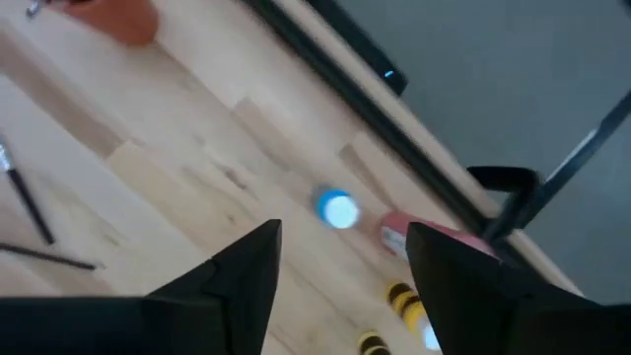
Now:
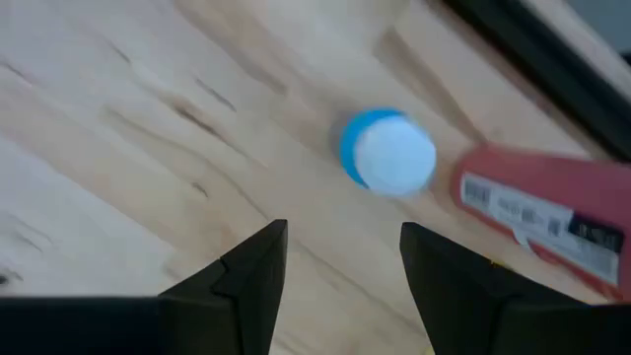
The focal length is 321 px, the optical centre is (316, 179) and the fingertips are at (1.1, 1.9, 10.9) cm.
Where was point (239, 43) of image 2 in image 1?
[267, 142]
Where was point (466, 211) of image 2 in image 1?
[384, 247]
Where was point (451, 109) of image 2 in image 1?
[378, 190]
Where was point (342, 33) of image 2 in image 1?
[323, 143]
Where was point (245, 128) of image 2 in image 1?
[263, 188]
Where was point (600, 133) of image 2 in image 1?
[459, 212]
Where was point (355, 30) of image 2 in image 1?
[330, 142]
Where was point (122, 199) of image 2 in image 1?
[181, 221]
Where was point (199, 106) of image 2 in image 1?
[239, 173]
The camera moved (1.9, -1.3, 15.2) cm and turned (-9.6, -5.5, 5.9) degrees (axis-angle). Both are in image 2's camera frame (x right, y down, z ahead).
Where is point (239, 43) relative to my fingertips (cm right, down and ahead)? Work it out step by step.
Match in image 1: (267, 142)
Lens distortion: small
With the camera's turn undone = (267, 142) rotated by (9.6, 5.5, -5.9) degrees = (291, 91)
Disparity in x = 291 − 239 = 52 px
Pixels from centre = 291 − 316 = -25 px
Depth = (focal length × move right − pixels from centre × move ahead) / disparity = (321 × 1.9 − (-25) × 15.2) / 52 = (609.9 − (-380)) / 52 = 989.9 / 52 = 19.0 cm
Right of the camera = (x − centre x) × depth / focal length = (239 − 316) × 19.0 / 321 = -4.6 cm
Down from the camera = (y − centre y) × depth / focal length = (43 − 179) × 19.0 / 321 = -8.0 cm
From the fingertips = (right, down, depth) − fingertips = (-4.6, -8.0, 19.0) − (1.1, 1.9, 10.9) = (-5.7, -9.9, 8.1) cm
Would the fingertips close on that exact spot? no
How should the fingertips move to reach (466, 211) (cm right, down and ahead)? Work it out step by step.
Match in image 1: (384, 247)
Lens distortion: small
With the camera's turn undone = (384, 247) rotated by (9.6, 5.5, -5.9) degrees = (419, 184)
Disparity in x = 419 − 466 = -47 px
Pixels from centre = 419 − 316 = 103 px
Depth = (focal length × move right − pixels from centre × move ahead) / disparity = (321 × 1.9 − 103 × 15.2) / (-47) = (609.9 − 1565.6) / (-47) = -955.7 / (-47) = 20.3 cm
Right of the camera ≈ 9.7 cm
Down from the camera ≈ 2.1 cm
From the fingertips = (right, down, depth) − fingertips = (9.7, 2.1, 20.3) − (1.1, 1.9, 10.9) = (8.6, 0.2, 9.4) cm
Would the fingertips close on that exact spot? no
